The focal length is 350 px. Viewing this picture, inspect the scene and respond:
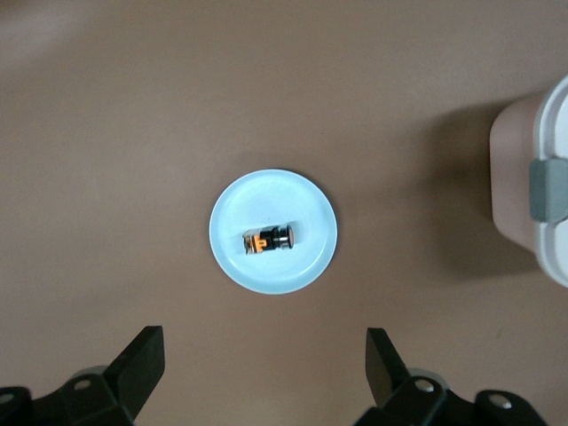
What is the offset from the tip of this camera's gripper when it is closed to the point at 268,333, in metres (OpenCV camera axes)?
(-0.019, 0.125, 0.387)

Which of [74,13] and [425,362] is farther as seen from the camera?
[425,362]

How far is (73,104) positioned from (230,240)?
0.297 metres

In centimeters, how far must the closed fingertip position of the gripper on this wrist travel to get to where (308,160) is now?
36.4

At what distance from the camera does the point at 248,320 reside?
1.797 ft

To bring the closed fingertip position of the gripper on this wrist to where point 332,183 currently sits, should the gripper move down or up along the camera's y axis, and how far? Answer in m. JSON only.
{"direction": "up", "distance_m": 0.111}

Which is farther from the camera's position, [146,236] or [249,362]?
[249,362]

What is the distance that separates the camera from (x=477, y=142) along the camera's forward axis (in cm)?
48.5

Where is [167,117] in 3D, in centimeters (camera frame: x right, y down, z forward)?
(-17.0, -14.1, 48.8)

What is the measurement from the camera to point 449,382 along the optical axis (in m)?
0.563

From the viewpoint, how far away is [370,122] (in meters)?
0.483

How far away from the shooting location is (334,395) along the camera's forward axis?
1.876 ft

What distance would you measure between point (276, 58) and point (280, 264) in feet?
0.962

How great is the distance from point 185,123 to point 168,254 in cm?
19.8

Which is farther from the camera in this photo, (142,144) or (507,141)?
(142,144)

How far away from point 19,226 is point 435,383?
0.623 m

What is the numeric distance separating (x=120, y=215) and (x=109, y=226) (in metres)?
0.026

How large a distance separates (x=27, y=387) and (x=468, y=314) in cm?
74.0

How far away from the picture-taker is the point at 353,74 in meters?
0.471

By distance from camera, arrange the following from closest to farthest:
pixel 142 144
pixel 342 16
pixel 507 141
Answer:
1. pixel 507 141
2. pixel 342 16
3. pixel 142 144

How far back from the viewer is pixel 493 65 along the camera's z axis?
464 millimetres

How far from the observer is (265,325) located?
1.801 feet

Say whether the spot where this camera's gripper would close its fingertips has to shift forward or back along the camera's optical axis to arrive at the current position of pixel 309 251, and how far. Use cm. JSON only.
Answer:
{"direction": "forward", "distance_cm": 35.0}

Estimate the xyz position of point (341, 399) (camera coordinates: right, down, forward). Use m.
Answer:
(0.091, 0.307, 0.573)

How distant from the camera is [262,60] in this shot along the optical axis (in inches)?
18.50

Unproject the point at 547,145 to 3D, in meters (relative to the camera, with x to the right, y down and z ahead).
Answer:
(0.258, -0.070, 0.338)

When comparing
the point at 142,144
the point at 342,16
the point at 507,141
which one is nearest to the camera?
the point at 507,141
